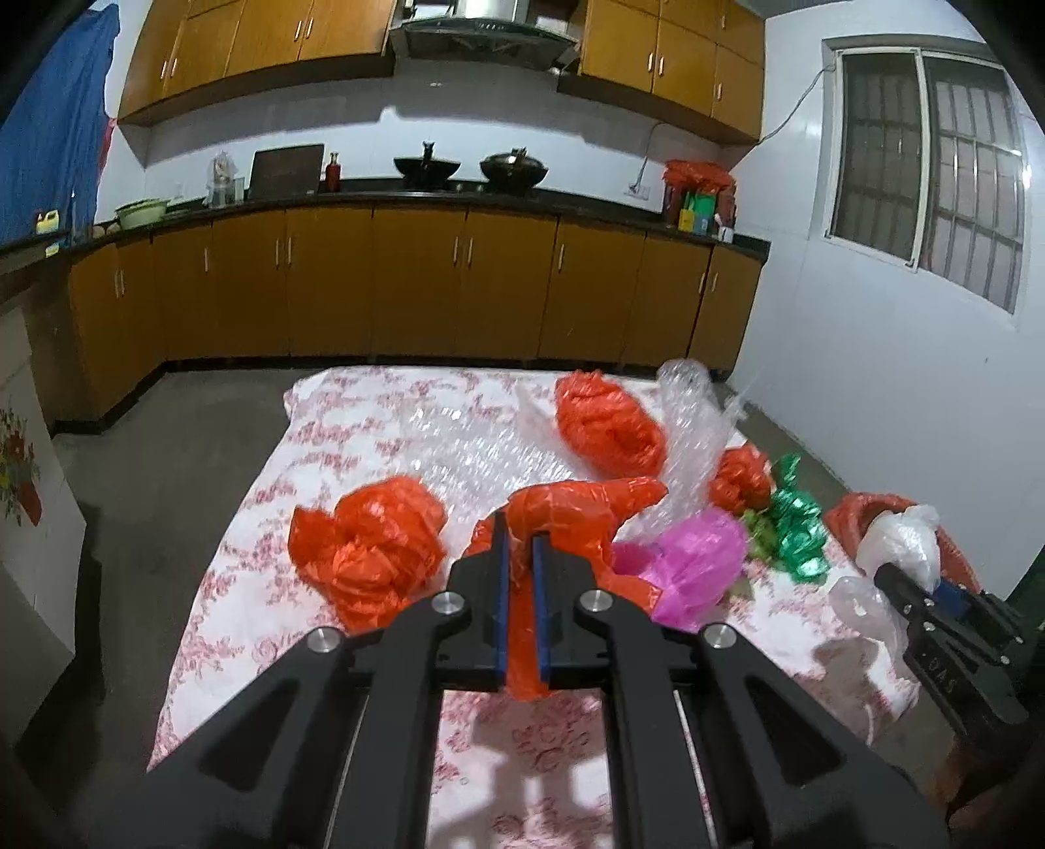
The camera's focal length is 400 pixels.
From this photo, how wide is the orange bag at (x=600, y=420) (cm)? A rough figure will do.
6cm.
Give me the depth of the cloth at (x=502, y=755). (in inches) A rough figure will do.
6in.
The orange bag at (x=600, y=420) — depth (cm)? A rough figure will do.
30cm.
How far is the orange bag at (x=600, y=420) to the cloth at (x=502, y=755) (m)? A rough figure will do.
0.23m.
